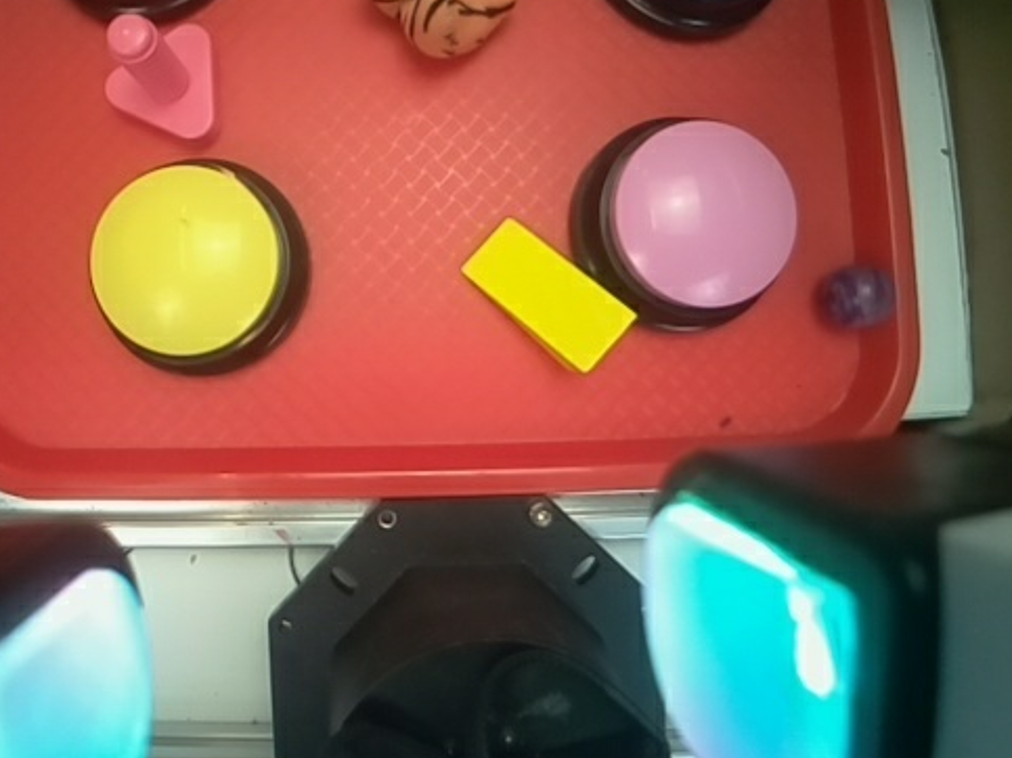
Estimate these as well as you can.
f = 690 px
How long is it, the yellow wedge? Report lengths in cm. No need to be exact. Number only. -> 7
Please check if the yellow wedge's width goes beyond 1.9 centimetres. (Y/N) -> Y.
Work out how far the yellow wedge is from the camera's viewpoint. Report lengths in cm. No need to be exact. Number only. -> 27
